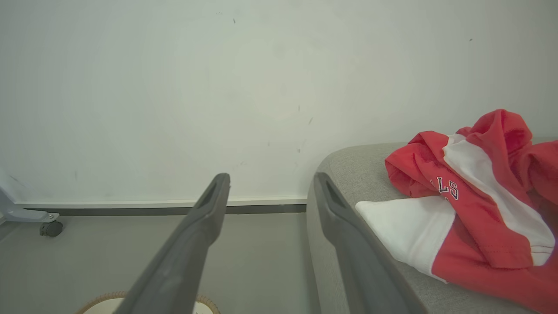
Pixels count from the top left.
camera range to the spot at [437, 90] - 54 centimetres
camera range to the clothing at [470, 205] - 20 centimetres
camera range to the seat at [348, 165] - 42 centimetres
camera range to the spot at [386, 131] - 61 centimetres
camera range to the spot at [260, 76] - 54 centimetres
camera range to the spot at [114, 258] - 67 centimetres
